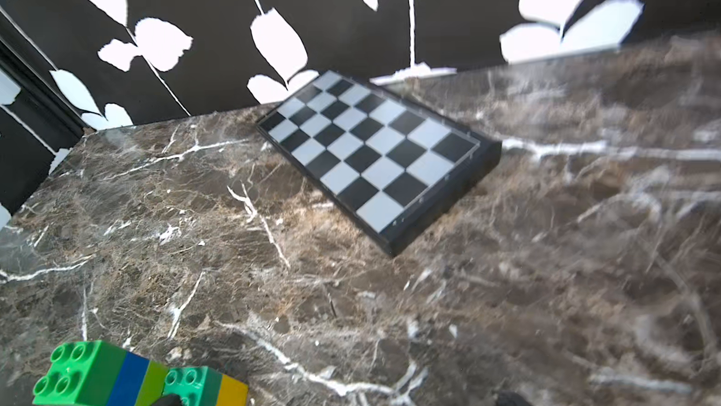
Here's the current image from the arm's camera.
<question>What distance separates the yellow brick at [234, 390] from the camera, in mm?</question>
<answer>243</answer>
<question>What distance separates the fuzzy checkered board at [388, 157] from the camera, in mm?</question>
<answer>320</answer>
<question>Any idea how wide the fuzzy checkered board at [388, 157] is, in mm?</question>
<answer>143</answer>
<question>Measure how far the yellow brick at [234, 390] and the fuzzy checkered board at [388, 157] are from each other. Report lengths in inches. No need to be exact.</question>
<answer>10</answer>
